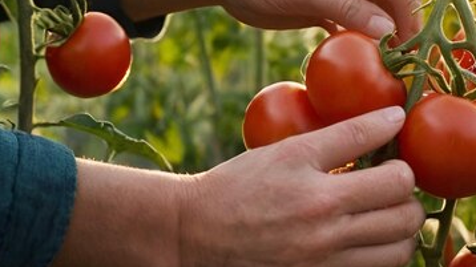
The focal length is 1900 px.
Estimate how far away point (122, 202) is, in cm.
118.3
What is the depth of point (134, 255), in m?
1.186
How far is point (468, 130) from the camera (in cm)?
114.6
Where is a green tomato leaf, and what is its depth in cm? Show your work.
Location: (111, 137)
Edges: (37, 124), (170, 165)
Apparent size = sqrt((170 - 37)^2 + (165 - 124)^2) = 139 px
Actual size: about 10.6 cm
Distance from the camera = focal length * actual size / apparent size = 1900 * 10.6 / 139 = 144.9 cm
